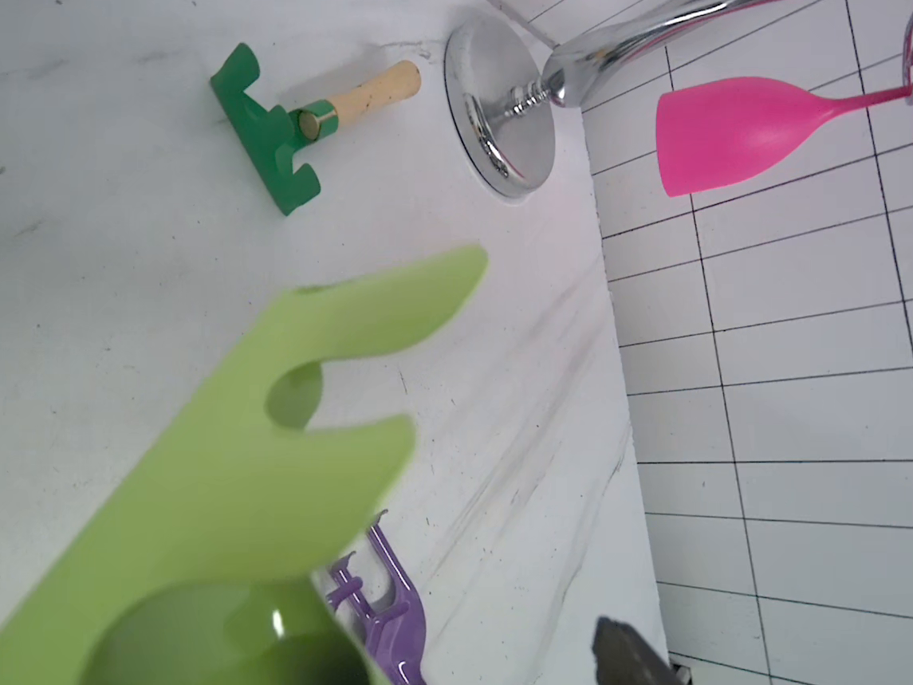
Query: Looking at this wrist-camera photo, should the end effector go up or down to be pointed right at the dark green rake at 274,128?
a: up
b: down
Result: a
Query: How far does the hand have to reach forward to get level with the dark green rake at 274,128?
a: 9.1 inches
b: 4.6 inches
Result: a
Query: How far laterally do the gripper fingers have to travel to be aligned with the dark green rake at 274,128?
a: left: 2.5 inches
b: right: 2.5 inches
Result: a
